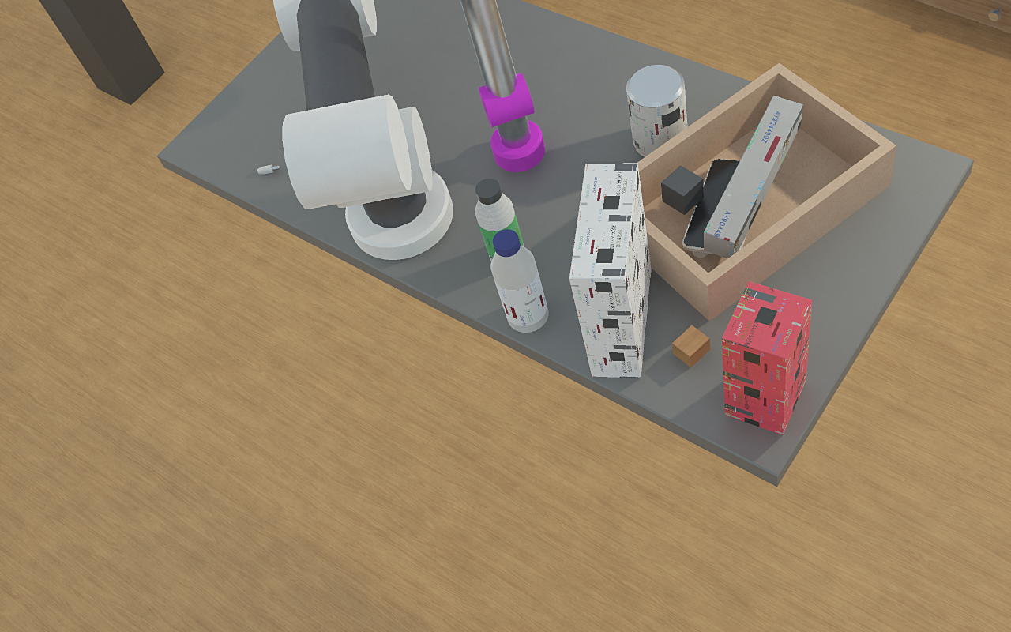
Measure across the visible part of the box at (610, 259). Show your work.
Real size ≈ 25.3 cm
Edges: (606, 376), (614, 163)
Apparent size = √((614 − 606)² + (376 − 163)²) = 213 px
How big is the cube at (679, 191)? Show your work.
Real size ≈ 5.0 cm
Edges: (667, 204), (696, 175)
Apparent size = √((696 − 667)² + (204 − 175)²) = 41 px
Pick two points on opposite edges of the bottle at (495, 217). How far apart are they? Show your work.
Real size ≈ 4.6 cm
Edges: (478, 223), (514, 211)
Apparent size = √((514 − 478)² + (223 − 211)²) = 38 px
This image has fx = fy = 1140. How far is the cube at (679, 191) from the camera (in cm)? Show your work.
Distance = focal length × real size ÷ apparent size = 1140 × 5.0 ÷ 41 = 139.0 cm
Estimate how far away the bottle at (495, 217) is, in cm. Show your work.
Distance = focal length × real size ÷ apparent size = 1140 × 4.6 ÷ 38 = 138.0 cm
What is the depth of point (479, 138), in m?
1.61
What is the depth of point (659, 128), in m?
1.47
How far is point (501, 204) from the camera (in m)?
1.39
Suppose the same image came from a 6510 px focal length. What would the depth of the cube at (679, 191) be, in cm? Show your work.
Distance = focal length × real size ÷ apparent size = 6510 × 5.0 ÷ 41 = 793.9 cm
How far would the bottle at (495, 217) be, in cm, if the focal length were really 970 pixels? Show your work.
Distance = focal length × real size ÷ apparent size = 970 × 4.6 ÷ 38 = 117.4 cm
